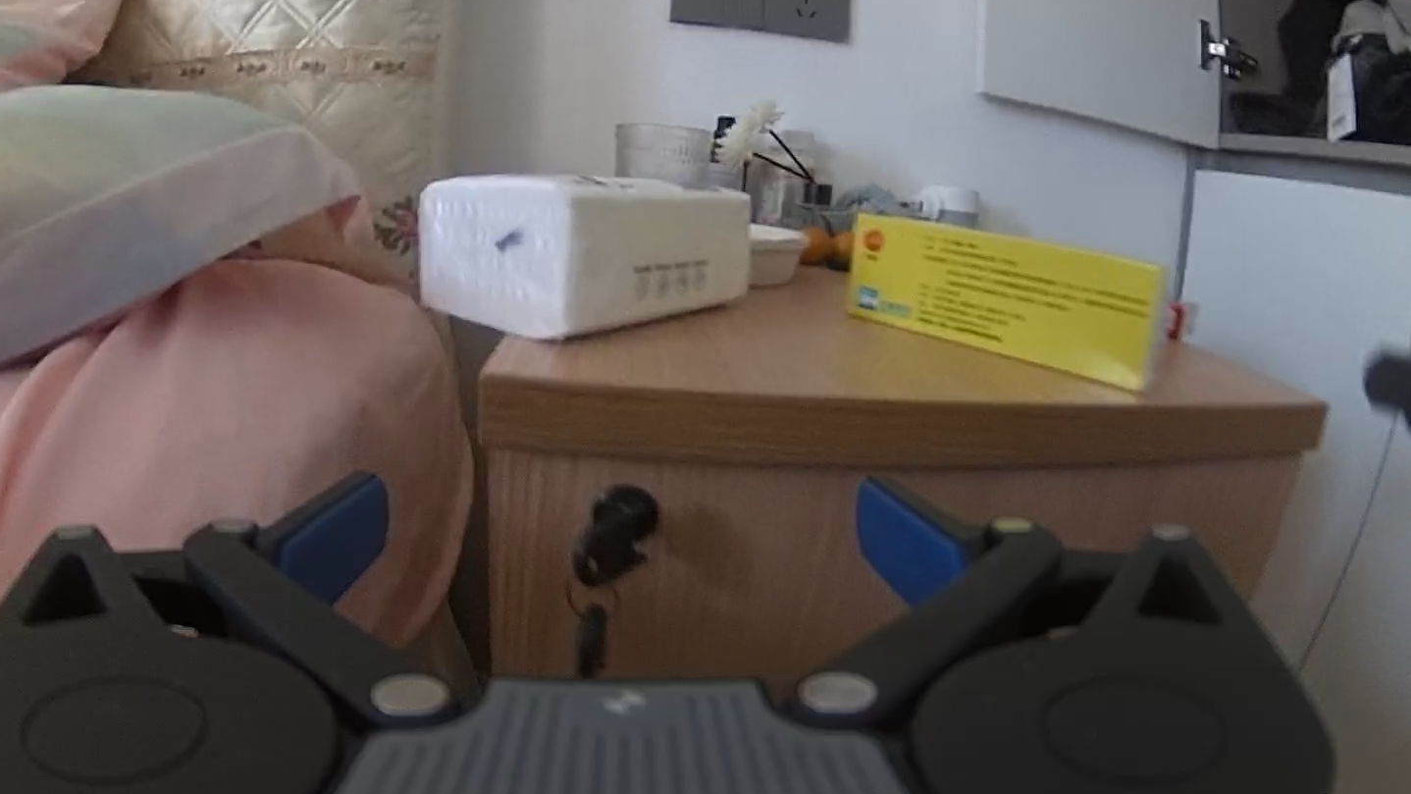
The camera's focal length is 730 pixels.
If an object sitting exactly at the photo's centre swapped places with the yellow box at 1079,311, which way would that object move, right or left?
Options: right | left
right
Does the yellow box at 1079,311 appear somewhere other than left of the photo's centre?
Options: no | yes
yes
